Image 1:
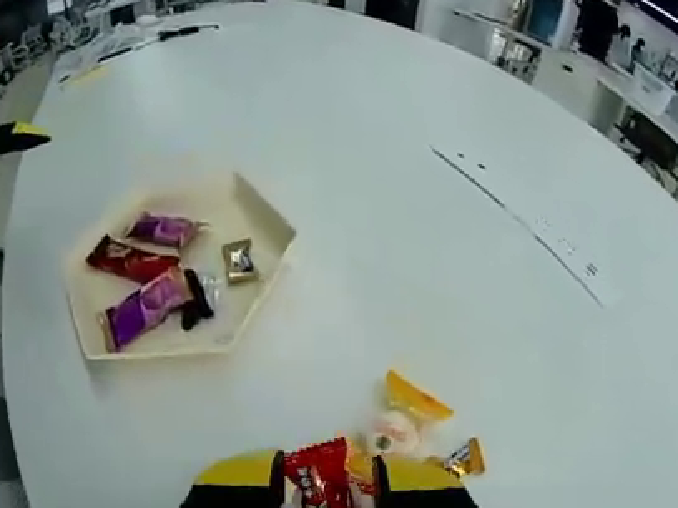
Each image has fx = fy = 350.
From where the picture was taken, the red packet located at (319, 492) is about 0.106m away.
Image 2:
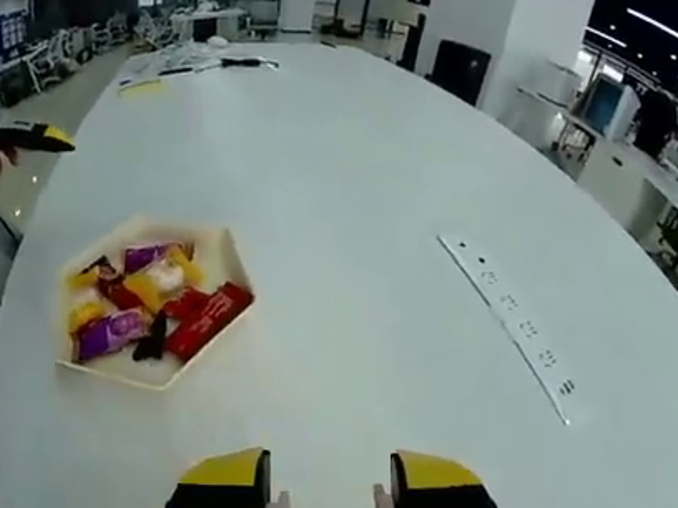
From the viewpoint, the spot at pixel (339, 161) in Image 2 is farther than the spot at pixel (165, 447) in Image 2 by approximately 0.363m.
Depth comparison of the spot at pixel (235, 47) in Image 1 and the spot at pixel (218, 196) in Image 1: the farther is the spot at pixel (235, 47) in Image 1.
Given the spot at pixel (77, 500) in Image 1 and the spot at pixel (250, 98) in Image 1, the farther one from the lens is the spot at pixel (250, 98) in Image 1.
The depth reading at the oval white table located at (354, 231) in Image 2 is 0.439m.
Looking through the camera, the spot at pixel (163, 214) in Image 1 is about 0.334m away.
